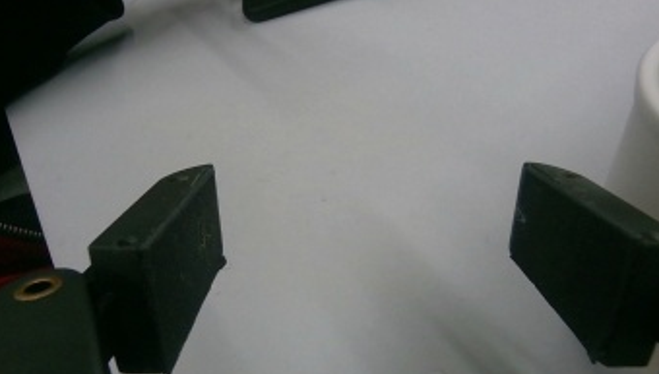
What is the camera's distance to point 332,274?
170 mm

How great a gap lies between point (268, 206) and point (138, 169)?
9.1 cm

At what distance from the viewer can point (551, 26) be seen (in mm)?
238

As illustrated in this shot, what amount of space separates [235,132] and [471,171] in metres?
0.13

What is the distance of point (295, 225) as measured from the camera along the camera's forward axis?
0.19 meters

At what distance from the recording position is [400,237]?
17.4 centimetres

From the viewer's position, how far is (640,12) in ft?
0.75

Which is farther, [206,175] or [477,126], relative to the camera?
[477,126]

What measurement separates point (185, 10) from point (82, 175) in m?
0.18

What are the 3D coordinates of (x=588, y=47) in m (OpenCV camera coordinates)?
(0.136, -0.073, 0.219)

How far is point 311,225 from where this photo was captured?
188mm

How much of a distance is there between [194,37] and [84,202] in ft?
0.51

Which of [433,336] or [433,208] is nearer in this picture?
[433,336]

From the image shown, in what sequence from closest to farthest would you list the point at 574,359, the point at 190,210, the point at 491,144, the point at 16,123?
1. the point at 190,210
2. the point at 574,359
3. the point at 491,144
4. the point at 16,123

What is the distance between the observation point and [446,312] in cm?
14.9

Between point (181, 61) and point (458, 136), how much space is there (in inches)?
8.31

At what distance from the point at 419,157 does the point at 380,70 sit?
2.95 inches

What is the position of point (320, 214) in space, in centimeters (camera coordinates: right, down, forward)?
(-0.4, 1.2, 19.1)

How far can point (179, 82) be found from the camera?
0.954 feet

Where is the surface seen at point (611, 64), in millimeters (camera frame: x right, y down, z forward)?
(140, -61, 207)

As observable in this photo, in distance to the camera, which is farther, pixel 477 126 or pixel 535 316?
pixel 477 126

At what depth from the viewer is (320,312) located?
161 mm

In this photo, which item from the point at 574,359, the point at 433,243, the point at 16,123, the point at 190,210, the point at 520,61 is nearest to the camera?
the point at 190,210
